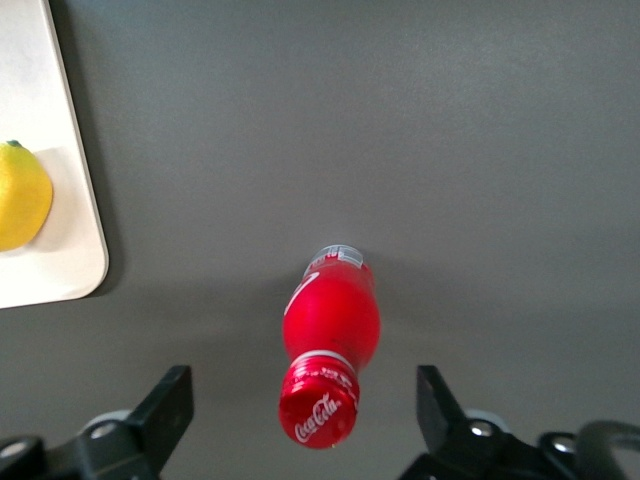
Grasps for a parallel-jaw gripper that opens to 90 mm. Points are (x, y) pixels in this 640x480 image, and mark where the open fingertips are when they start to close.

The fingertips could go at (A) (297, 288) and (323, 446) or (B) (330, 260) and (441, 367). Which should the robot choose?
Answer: A

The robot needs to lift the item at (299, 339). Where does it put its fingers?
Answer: [[265, 372], [378, 349]]

